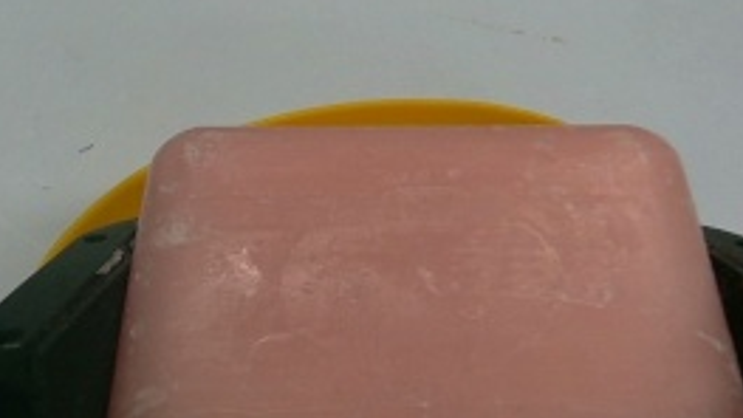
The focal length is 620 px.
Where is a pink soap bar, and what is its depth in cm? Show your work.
Location: (425, 348)
Endpoints: (125, 324), (724, 324)
Apparent size = 724 - 125 = 599 px
True size ≈ 7.3 cm
Depth = focal length × true size / apparent size = 620 × 7.3 / 599 = 7.6 cm
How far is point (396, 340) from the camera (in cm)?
7.1
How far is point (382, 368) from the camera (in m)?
0.07
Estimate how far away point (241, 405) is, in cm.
6.8
